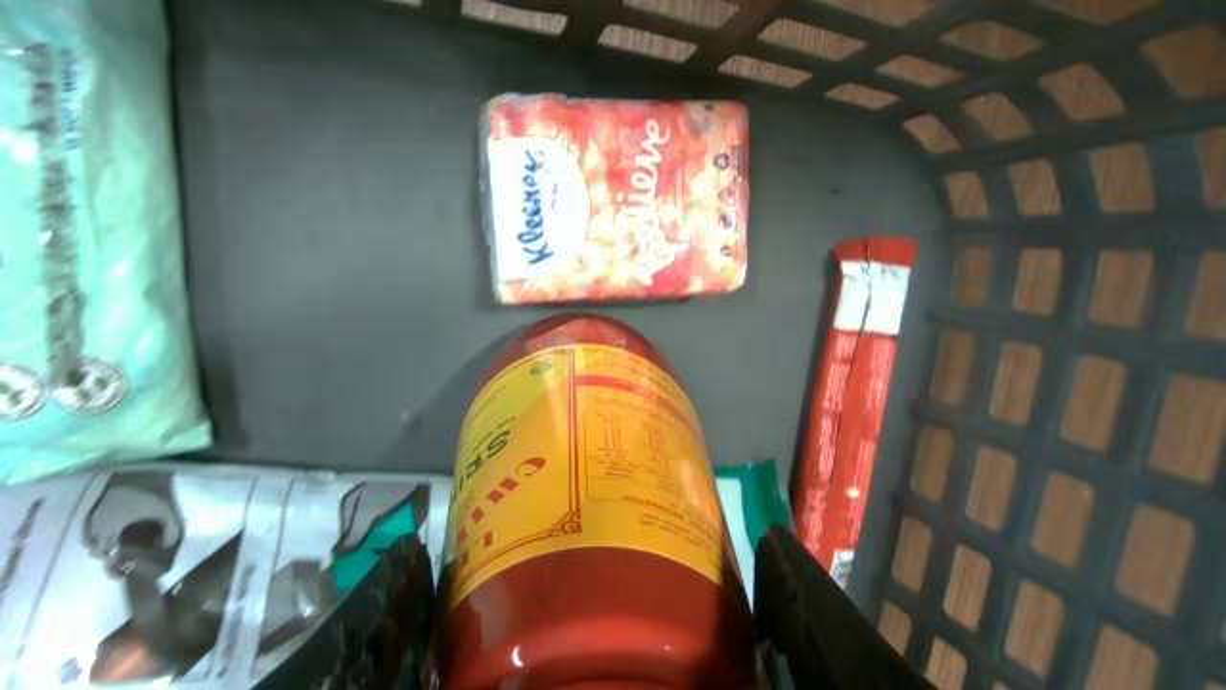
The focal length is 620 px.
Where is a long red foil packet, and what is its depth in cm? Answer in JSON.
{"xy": [874, 259], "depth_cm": 21.4}
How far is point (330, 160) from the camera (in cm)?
17.3
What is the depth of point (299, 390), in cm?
18.1
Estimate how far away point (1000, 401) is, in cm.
19.5
